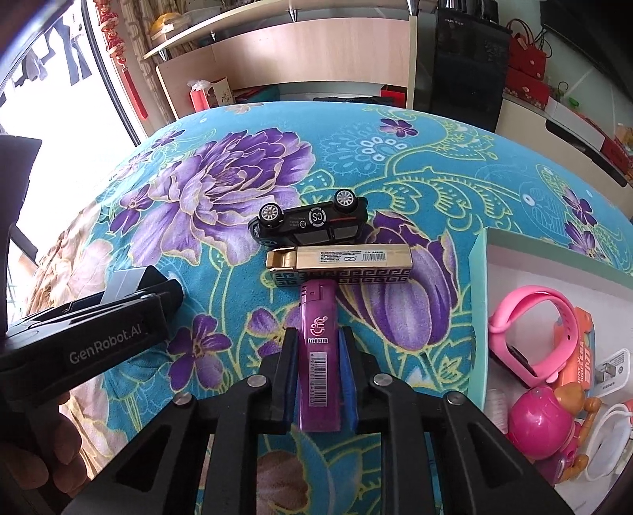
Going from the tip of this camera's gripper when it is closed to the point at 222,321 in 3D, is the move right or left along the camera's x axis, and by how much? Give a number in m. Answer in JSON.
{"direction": "left", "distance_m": 0.055}

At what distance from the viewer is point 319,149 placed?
0.216 metres

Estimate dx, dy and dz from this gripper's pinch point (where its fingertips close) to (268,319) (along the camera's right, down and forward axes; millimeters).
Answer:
(-27, -11, 3)

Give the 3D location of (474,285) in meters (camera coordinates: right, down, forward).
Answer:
(0.092, 0.007, 0.118)

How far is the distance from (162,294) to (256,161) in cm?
16.0

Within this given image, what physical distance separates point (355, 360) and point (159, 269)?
0.159m

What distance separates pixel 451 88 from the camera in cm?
70.6

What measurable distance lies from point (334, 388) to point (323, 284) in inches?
2.17

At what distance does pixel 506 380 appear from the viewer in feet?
0.296

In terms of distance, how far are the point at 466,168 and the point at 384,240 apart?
0.126 meters

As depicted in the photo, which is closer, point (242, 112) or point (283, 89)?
point (242, 112)

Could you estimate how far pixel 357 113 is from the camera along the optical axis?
250 mm

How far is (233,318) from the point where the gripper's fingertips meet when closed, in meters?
0.050

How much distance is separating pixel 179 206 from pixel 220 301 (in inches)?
4.77

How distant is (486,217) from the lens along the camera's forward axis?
15.4 cm

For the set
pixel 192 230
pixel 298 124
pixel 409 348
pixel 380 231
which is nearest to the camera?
pixel 409 348

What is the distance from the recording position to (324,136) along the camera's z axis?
229mm

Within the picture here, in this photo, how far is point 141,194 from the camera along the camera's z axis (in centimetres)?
21.9

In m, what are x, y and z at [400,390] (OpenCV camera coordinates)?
(0.028, 0.038, 0.069)

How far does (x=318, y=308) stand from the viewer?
0.123m

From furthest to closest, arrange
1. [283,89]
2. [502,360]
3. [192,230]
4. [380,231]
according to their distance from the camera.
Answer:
[283,89]
[192,230]
[380,231]
[502,360]

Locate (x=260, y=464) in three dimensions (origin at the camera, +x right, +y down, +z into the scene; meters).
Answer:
(-0.027, 0.094, 0.089)

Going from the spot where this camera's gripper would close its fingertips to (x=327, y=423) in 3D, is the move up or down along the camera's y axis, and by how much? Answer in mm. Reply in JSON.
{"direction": "down", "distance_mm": 32}

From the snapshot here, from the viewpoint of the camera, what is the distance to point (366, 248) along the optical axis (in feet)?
0.430

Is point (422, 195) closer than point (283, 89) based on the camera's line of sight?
Yes

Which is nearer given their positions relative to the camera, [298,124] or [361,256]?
[361,256]

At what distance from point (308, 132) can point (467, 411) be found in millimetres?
275
